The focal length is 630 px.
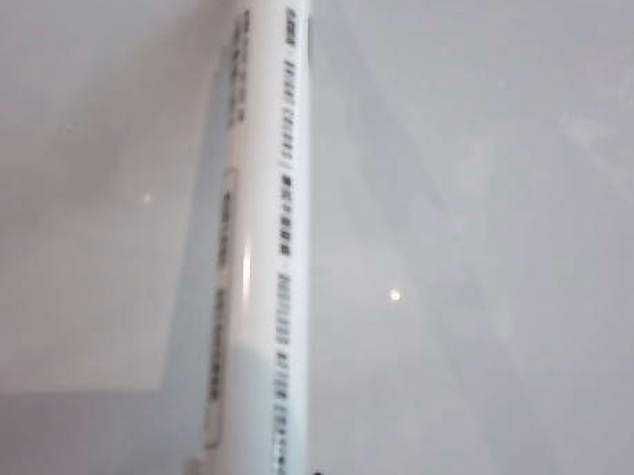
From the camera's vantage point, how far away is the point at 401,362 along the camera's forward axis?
0.585ft

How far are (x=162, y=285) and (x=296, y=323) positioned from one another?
9.0 cm

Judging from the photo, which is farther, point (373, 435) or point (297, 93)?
point (373, 435)

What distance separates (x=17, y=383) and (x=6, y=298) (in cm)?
2.9

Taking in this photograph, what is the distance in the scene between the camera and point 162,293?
18.0cm

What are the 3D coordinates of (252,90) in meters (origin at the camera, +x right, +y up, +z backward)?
(-0.012, 0.027, -0.115)

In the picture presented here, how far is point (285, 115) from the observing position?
0.12m

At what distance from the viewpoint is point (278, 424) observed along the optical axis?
0.295 ft

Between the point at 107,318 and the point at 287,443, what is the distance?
11.1 centimetres

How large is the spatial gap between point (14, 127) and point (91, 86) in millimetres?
24

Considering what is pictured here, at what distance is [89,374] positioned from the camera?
0.19 metres

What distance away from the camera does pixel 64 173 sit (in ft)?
0.56

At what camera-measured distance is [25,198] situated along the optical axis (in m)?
0.17

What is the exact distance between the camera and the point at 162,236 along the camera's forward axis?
174 mm

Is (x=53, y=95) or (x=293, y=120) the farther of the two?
(x=53, y=95)

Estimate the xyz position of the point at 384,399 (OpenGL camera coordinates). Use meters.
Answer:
(0.020, -0.047, -0.182)

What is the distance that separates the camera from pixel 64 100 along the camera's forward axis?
16.2 cm

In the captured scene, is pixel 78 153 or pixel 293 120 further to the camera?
pixel 78 153

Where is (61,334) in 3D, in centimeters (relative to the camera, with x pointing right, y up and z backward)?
(-7.6, -2.9, -18.7)

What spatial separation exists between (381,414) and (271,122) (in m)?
0.11
